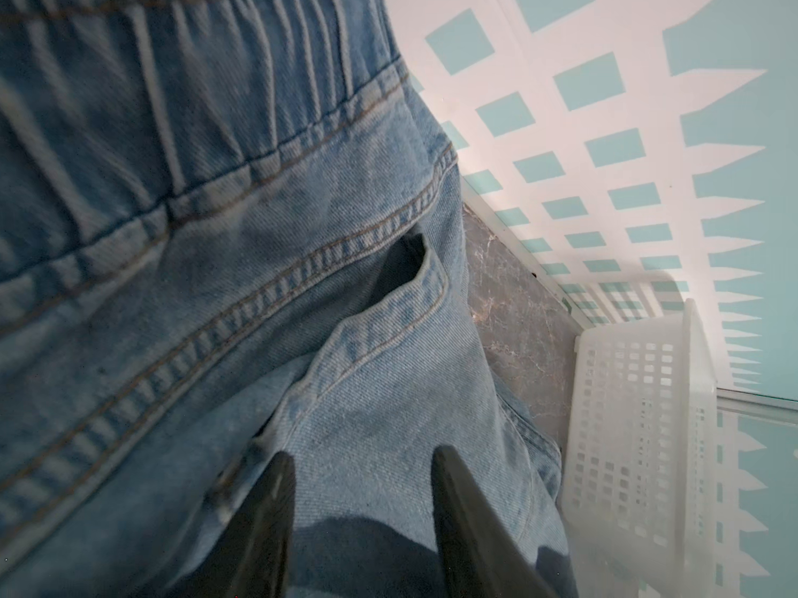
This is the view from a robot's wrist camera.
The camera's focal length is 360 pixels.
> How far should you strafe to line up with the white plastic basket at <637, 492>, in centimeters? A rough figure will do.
Something like 26 centimeters right.
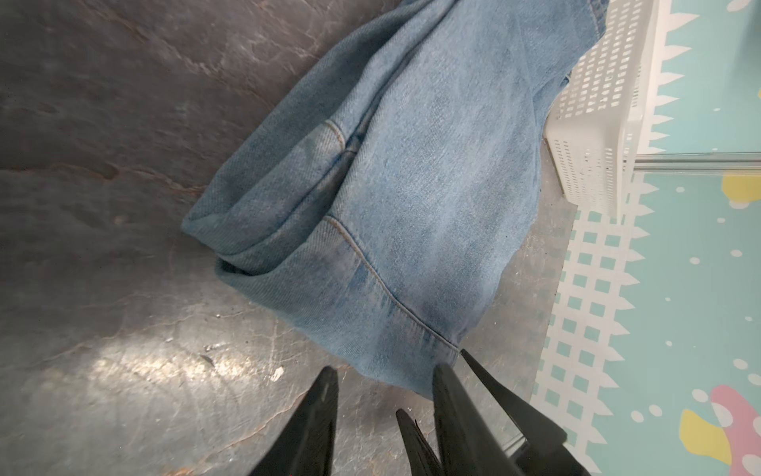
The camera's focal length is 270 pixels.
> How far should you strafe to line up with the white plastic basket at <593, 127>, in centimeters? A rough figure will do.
Something like 29 centimeters right.
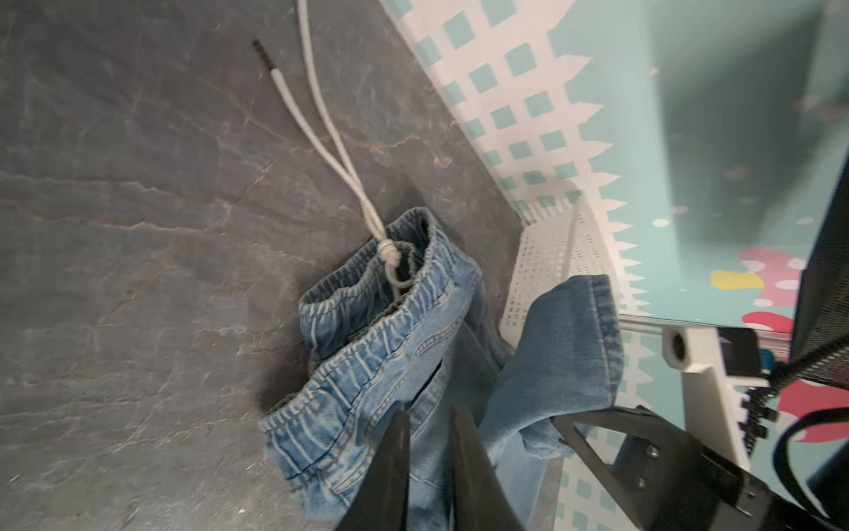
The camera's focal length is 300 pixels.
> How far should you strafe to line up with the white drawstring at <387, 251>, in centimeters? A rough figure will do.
Something like 4 centimeters left.
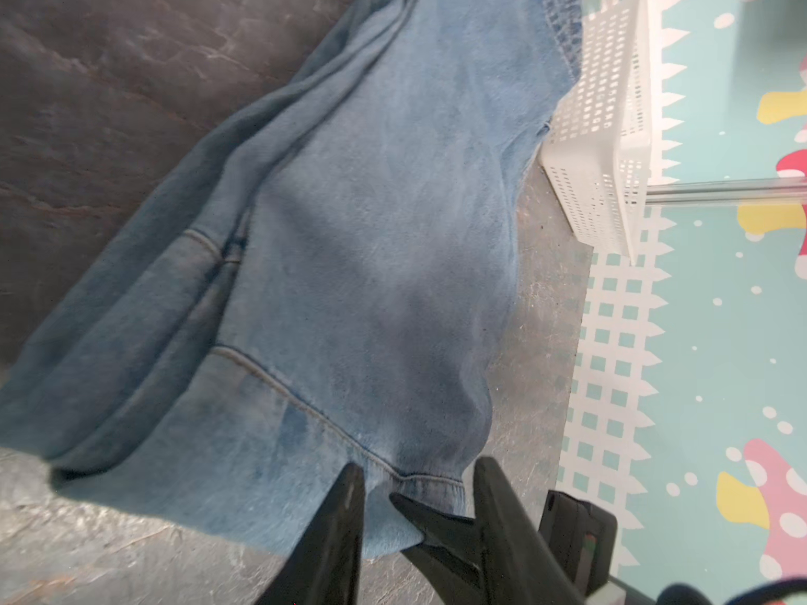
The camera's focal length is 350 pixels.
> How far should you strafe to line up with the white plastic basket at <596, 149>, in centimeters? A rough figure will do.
Something like 21 centimeters right.
